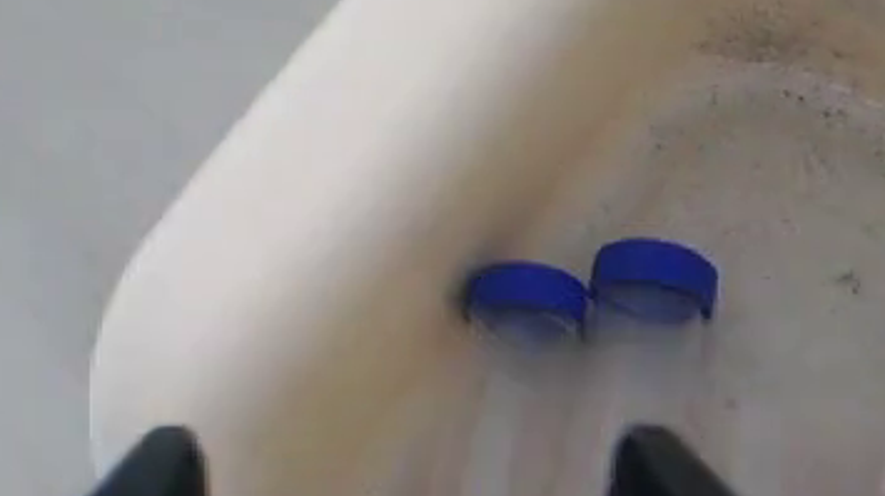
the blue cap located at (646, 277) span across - 36 millimeters.
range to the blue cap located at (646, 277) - 348 millimeters.
